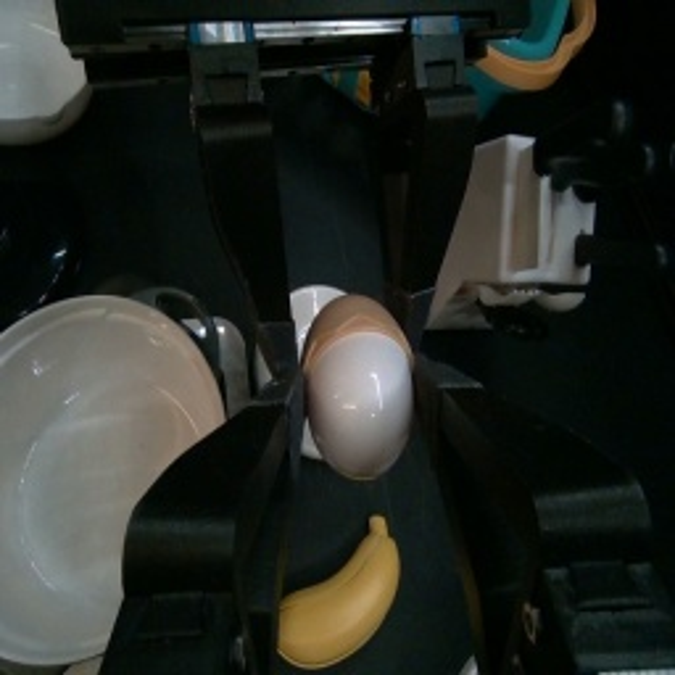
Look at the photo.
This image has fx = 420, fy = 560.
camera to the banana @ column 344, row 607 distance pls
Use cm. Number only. 24.2
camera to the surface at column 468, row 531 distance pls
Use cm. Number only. 11.0
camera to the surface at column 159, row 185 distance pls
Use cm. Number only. 33.9
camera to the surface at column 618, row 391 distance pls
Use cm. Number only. 40.3
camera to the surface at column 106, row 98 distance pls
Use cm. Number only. 35.1
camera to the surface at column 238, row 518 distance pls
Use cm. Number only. 7.4
